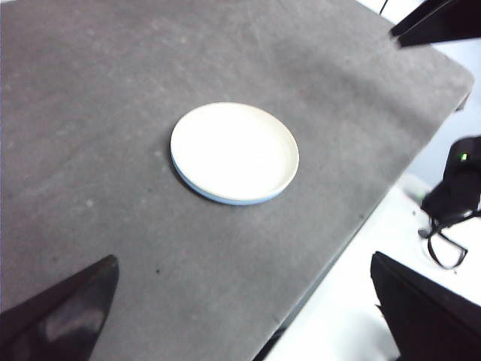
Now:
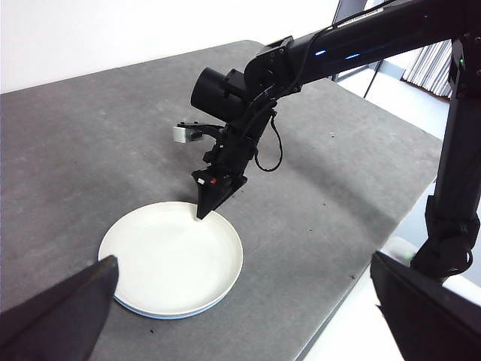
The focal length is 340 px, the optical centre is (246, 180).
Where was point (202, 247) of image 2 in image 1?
[207, 187]
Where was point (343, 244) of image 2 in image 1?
[353, 183]
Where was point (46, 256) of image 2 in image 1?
[44, 196]
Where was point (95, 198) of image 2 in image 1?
[90, 132]
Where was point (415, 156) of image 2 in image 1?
[435, 85]
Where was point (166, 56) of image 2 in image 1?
out of view
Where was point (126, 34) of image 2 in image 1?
out of view
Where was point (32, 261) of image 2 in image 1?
[30, 201]
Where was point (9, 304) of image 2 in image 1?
[10, 246]
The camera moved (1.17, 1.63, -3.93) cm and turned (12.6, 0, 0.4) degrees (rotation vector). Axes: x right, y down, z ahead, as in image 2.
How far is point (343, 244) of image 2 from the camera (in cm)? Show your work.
Match in image 1: (353, 183)
Lens distortion: small
Without the rotation = (353, 183) rotated by (-12.6, 0, -0.4) degrees = (356, 258)
Parallax in y = 258 - 244 = 14 px
Pixels from centre = 258 - 180 = 78 px
Depth = (focal length × move down - pixels from centre × move ahead) / parallax = (340 × 1.63 - 78 × (-3.93)) / 14 = (554.2 - (-306.54)) / 14 = 860.74 / 14 = 61.5 cm
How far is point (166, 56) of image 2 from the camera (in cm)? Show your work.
Match in image 1: out of view, so can't triangulate
Depth by eye ≈ 102.0 cm
